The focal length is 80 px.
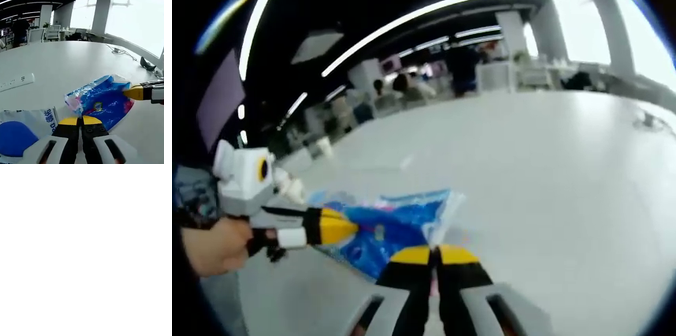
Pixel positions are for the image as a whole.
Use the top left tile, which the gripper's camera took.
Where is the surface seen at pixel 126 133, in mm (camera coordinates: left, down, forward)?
(-106, 120, 139)

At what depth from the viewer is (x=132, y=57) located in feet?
2.51

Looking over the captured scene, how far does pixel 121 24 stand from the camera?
1.60 metres

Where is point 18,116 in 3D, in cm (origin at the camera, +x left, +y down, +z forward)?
(12.9, 7.1, 11.6)

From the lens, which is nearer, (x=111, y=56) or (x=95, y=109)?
(x=95, y=109)

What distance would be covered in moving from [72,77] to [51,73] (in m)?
0.08

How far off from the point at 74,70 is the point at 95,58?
0.21m

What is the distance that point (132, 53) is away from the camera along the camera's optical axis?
1035 millimetres

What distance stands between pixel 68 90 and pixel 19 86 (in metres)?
0.16

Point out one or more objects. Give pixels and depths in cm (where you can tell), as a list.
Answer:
- pale grey table [73, 62]: 37.5 cm
- flat packet [14, 134]
- crinkly plastic bag [104, 100]: 15.0 cm
- power strip [5, 86]

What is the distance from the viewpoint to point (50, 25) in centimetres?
217.4

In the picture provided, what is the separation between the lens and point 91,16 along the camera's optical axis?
7.548 ft

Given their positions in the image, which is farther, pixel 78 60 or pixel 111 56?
pixel 111 56

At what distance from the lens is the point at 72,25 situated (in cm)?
327.9

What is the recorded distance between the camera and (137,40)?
1430 mm

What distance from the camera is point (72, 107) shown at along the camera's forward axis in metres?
0.14

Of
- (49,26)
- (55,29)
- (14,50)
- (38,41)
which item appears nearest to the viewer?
(14,50)
